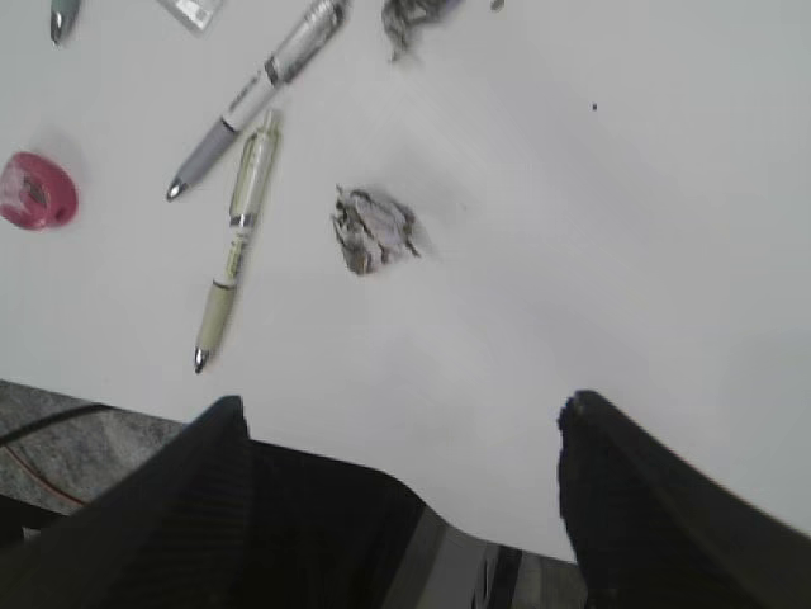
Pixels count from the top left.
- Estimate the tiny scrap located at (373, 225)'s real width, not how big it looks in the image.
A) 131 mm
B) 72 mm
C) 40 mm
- C
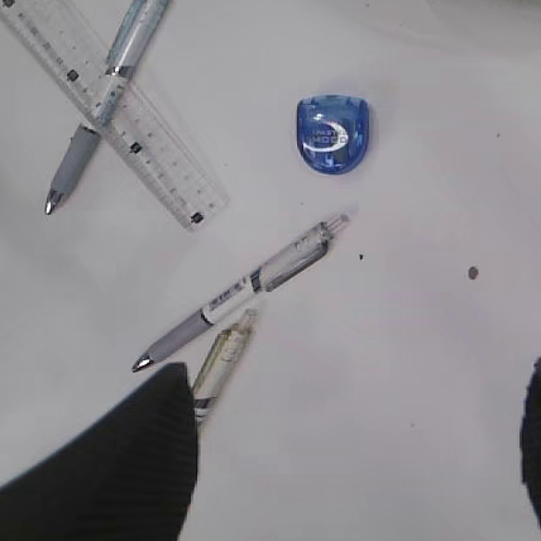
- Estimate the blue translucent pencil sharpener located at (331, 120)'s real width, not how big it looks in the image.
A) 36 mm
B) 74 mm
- A
